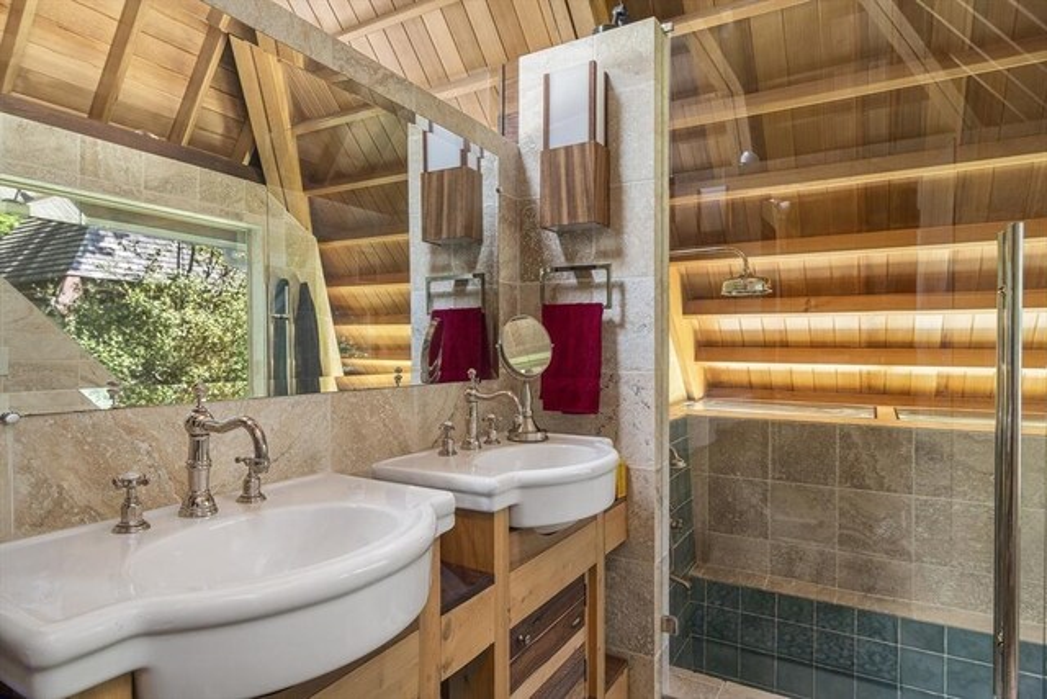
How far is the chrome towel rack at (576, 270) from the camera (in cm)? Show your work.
Opposite edges: (540, 286), (612, 286)
Real span ≈ 25.4 cm
Apparent span = 612 − 540 = 72 px
Focal length ≈ 580 px
Distance = focal length × real span / apparent span = 580 × 25.4 / 72 = 204.6 cm
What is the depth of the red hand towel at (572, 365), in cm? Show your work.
Opposite edges: (573, 303), (570, 414)
Real span ≈ 38.7 cm
Apparent span = √((573 − 570)² + (414 − 303)²) = 111 px
Distance = focal length × real span / apparent span = 580 × 38.7 / 111 = 202.2 cm
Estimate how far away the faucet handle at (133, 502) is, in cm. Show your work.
Opposite edges: (131, 471), (132, 533)
Real span ≈ 10.0 cm
Apparent span = √((132 − 131)² + (533 − 471)²) = 62 px
Distance = focal length × real span / apparent span = 580 × 10.0 / 62 = 93.5 cm
